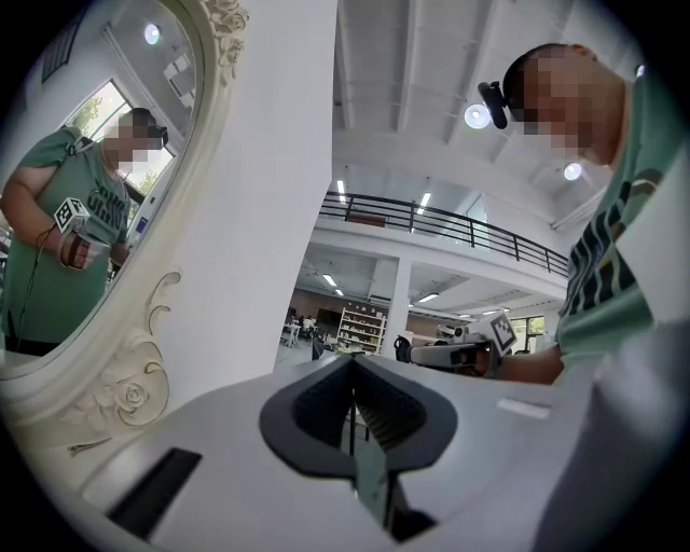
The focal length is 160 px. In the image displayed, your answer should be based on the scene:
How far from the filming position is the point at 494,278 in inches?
96.58

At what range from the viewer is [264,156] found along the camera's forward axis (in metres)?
0.36

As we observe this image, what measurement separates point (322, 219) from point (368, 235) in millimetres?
902

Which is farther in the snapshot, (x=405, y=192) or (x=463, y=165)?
(x=405, y=192)

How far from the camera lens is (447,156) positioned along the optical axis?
10.593 feet

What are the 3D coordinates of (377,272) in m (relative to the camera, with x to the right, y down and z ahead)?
(0.696, -0.075, 3.601)

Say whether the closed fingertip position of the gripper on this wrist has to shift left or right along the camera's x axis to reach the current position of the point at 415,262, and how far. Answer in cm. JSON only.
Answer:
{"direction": "right", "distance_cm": 117.8}

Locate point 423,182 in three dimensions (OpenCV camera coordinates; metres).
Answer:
(2.143, -2.615, 3.970)

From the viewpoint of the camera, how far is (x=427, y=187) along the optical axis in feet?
13.21

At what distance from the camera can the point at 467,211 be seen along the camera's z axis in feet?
13.12

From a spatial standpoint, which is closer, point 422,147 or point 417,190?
point 422,147

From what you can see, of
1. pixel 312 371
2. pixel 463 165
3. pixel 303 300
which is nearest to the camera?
pixel 312 371

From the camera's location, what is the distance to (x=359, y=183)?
464.6cm

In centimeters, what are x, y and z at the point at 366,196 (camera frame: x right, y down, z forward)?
(41.1, -169.1, 327.0)

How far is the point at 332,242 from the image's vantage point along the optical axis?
2.86 meters

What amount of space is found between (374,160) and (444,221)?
2.48m

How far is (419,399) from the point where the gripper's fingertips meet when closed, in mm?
61

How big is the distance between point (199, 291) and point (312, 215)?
0.69m

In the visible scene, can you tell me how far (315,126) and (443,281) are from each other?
3996 mm

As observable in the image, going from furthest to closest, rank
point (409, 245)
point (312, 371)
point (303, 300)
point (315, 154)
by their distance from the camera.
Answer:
point (303, 300), point (409, 245), point (315, 154), point (312, 371)

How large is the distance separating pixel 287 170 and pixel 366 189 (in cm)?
493.5

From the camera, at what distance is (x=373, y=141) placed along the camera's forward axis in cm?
355.9

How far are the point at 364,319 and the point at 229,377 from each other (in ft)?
18.70

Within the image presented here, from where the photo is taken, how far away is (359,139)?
3607 mm

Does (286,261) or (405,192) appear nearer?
(286,261)

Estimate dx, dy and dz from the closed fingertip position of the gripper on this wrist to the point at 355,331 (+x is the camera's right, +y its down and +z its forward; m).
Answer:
(0.304, 2.021, 5.718)

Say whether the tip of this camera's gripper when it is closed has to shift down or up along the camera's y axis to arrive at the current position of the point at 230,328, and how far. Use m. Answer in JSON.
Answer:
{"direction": "down", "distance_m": 0.095}
